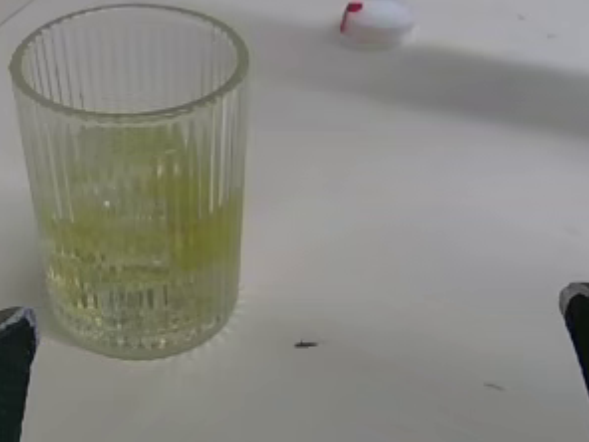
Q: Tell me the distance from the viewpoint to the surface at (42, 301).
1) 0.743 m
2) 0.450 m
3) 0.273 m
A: 3)
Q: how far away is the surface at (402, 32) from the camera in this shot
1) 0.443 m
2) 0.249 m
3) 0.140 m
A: 1)
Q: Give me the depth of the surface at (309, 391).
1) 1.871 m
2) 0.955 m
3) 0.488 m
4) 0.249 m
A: 4)
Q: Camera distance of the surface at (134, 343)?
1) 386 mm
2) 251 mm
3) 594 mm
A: 2)
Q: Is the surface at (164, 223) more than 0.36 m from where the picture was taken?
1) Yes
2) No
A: 2)
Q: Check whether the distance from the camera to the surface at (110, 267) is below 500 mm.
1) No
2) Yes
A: 2)
